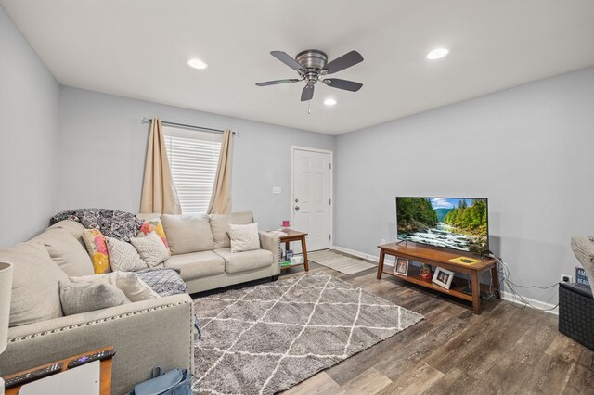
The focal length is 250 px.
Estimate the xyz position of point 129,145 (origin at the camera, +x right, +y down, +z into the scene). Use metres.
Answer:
(-2.26, -0.71, 3.36)

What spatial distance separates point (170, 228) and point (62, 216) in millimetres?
1057

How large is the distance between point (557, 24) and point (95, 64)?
3.93m

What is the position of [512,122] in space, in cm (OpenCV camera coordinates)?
(253, -88, 292)

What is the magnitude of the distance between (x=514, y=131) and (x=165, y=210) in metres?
4.54

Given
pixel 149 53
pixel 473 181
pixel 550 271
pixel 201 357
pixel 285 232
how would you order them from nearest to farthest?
pixel 201 357 < pixel 149 53 < pixel 550 271 < pixel 473 181 < pixel 285 232

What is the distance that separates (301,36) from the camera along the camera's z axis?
198cm

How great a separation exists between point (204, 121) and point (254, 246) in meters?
2.08

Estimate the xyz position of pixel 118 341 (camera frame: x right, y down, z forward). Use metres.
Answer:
(-0.85, 0.69, 1.19)

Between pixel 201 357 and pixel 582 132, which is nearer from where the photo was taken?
pixel 201 357

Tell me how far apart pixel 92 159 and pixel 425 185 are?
4.58 m

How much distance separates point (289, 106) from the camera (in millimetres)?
3564

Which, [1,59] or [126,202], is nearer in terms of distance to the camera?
[1,59]

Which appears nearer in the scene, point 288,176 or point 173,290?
point 173,290

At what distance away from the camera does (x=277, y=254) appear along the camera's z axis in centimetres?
347

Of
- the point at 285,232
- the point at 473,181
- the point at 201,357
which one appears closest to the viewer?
the point at 201,357

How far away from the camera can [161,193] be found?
11.5 feet

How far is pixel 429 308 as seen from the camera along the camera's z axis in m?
2.75

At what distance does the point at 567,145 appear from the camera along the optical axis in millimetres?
2557

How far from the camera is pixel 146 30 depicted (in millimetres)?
1924

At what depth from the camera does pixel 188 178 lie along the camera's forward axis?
3.80 meters

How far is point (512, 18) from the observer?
1753mm

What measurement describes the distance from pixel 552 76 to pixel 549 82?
0.05 meters
